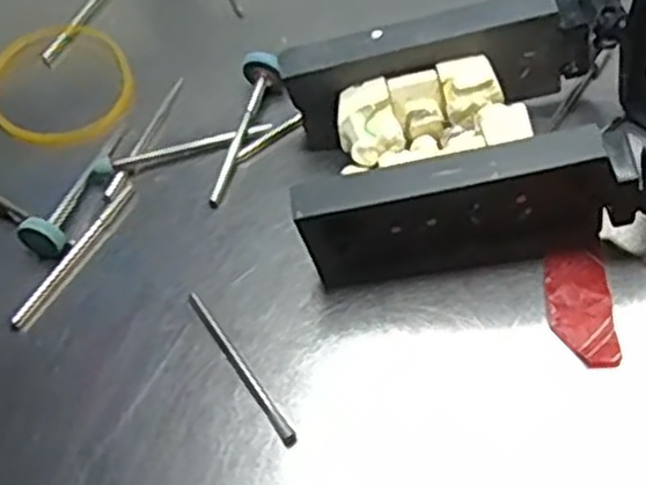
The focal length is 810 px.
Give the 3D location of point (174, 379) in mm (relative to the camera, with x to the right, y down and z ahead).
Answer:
(-61, 58, 347)

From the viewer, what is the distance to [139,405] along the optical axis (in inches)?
13.21

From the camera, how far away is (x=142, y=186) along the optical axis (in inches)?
8.36

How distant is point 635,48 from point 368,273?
0.08 meters

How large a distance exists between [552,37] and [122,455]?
22.9 centimetres

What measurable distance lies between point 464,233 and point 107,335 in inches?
8.11

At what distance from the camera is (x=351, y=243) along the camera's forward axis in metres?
0.17

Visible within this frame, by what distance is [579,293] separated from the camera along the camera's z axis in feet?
0.56

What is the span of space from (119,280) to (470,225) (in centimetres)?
21.1

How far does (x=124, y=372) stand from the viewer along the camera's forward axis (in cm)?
33.8

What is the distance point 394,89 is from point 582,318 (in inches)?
2.66

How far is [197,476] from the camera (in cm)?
33.1

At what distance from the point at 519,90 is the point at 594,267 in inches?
1.93

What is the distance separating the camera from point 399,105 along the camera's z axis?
0.19 metres

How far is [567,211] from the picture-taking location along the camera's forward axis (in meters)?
0.17

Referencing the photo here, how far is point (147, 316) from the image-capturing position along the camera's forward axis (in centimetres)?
35.1

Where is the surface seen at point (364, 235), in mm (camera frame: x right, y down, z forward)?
(9, -1, 173)

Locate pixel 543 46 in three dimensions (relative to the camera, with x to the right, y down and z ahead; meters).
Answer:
(0.051, -0.045, 0.188)
